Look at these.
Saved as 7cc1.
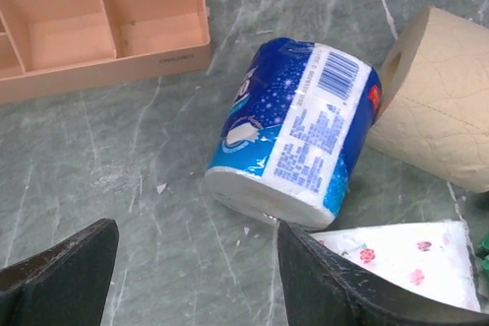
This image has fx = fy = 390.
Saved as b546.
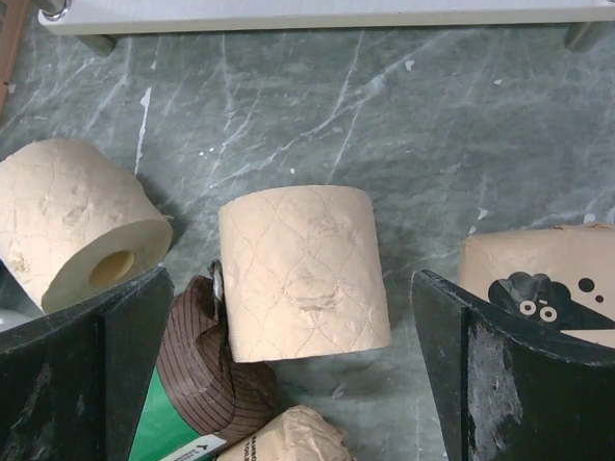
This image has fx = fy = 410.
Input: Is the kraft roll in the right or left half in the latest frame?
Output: left
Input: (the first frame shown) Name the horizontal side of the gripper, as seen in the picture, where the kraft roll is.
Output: right
